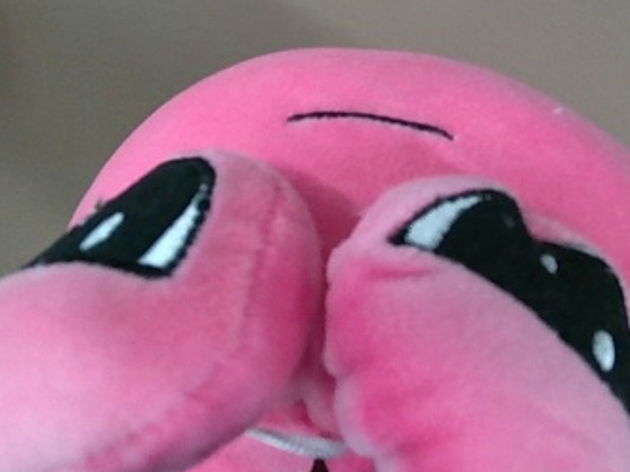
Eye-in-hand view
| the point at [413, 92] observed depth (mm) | 152 |
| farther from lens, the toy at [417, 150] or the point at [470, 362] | toy at [417, 150] |
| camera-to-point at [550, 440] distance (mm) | 90 |
